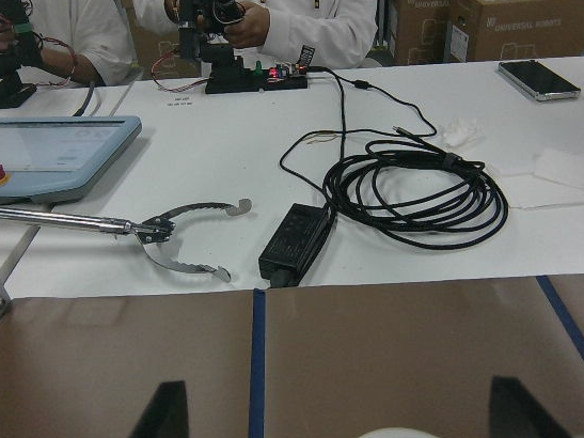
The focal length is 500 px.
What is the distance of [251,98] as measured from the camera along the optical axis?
3.029 ft

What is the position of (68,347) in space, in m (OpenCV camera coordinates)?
(-0.173, 0.100, 0.388)

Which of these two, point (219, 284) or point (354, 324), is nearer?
point (354, 324)

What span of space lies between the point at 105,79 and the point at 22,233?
72.8 cm

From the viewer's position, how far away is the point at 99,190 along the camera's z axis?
2.308 ft

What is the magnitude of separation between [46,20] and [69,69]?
0.263 m

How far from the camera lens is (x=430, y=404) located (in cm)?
33.2

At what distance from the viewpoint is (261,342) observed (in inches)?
14.99

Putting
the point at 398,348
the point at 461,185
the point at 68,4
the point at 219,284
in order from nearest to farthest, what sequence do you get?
the point at 398,348 → the point at 219,284 → the point at 461,185 → the point at 68,4

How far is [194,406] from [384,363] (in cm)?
13.7

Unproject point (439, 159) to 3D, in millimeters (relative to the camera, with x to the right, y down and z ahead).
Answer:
(207, -83, 693)

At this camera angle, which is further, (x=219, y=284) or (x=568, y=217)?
(x=568, y=217)

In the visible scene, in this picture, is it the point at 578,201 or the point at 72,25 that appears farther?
the point at 72,25

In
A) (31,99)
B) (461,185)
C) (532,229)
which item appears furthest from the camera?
(31,99)

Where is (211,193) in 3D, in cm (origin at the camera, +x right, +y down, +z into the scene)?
(-11.0, -3.4, 68.2)

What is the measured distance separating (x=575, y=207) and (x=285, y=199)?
364mm

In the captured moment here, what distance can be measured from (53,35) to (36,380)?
1.123m

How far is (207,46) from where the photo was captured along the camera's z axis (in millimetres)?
929

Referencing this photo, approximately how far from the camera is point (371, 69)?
0.995 m

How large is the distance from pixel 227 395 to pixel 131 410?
0.066 metres

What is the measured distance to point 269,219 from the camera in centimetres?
62.8

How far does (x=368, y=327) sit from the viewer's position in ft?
1.269

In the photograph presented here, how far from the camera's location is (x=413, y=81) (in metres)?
0.942
